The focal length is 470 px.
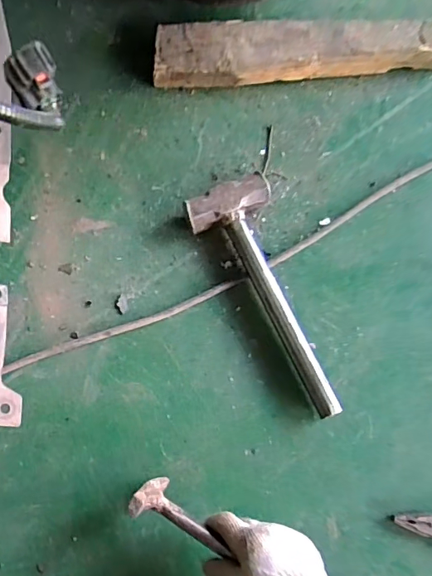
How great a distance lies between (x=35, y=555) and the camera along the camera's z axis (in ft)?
1.711

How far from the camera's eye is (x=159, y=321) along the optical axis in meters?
0.618

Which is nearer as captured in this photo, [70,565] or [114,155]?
[70,565]

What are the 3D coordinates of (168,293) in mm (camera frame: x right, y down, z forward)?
(-66, 12, 633)

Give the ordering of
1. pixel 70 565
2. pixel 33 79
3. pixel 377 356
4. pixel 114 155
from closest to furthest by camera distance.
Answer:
pixel 33 79, pixel 70 565, pixel 377 356, pixel 114 155

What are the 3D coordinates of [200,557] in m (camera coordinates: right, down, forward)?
(-0.019, 0.327, 0.528)

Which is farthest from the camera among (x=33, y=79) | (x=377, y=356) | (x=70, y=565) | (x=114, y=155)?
(x=114, y=155)

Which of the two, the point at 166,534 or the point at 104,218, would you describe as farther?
the point at 104,218

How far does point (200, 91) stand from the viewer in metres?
0.718

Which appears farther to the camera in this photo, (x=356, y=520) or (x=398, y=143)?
(x=398, y=143)

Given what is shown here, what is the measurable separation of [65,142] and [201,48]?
219 mm

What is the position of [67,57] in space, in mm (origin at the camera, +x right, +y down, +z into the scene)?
(-216, -318, 720)

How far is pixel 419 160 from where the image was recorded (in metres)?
0.689

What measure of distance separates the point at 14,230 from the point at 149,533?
0.441m

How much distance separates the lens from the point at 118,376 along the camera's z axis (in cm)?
59.8

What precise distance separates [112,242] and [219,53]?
0.923 feet

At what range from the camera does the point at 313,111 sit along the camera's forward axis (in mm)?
706

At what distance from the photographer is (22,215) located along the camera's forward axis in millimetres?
655

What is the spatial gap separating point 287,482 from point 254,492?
0.041 m

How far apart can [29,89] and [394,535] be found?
1.905 feet

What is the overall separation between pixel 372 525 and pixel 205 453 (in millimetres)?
216

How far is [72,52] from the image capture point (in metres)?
0.724

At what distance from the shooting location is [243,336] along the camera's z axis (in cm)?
61.8
